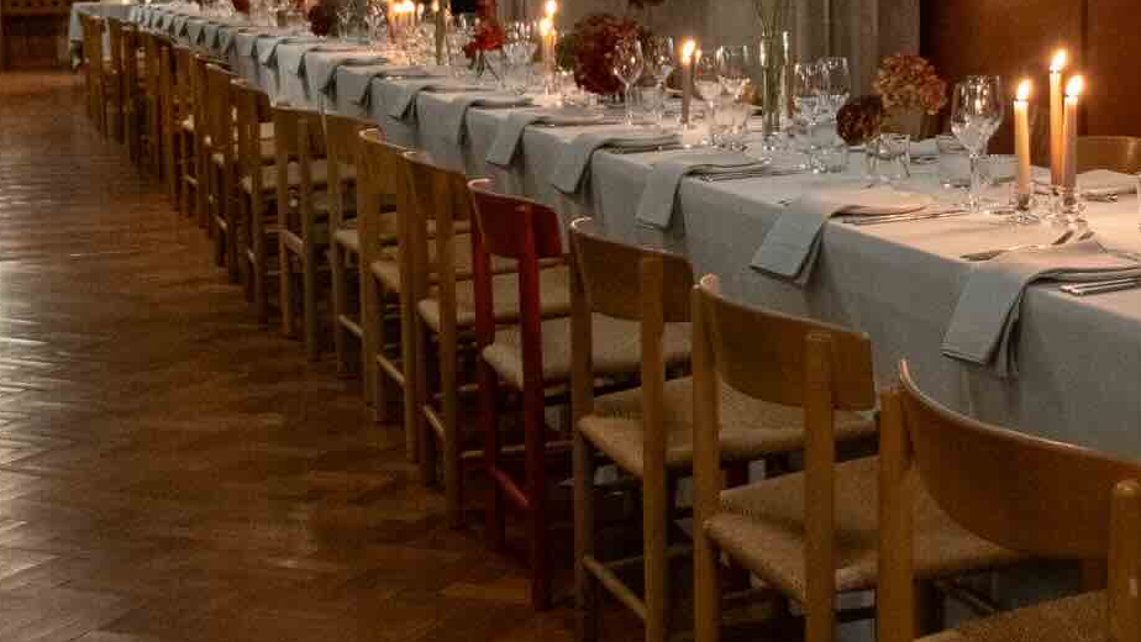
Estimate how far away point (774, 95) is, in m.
4.38
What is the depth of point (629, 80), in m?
5.03
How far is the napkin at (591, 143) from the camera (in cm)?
443.7
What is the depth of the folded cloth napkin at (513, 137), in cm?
507.4
